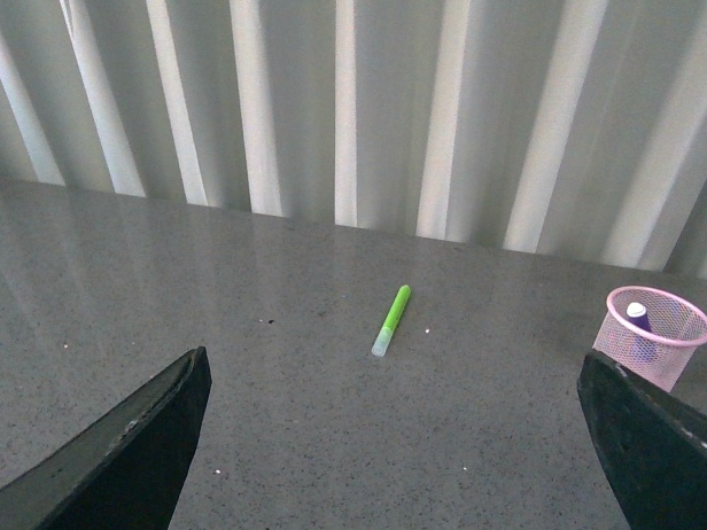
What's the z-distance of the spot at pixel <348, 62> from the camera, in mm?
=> Depth: 625 millimeters.
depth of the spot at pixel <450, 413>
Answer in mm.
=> It's about 441 millimeters away.
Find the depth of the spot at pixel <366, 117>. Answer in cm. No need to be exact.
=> Estimated at 67 centimeters.
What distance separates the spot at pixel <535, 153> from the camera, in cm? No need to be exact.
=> Somewhere near 65 centimeters.
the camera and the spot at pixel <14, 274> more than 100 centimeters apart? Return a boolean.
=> false
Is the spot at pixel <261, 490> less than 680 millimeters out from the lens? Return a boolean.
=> true
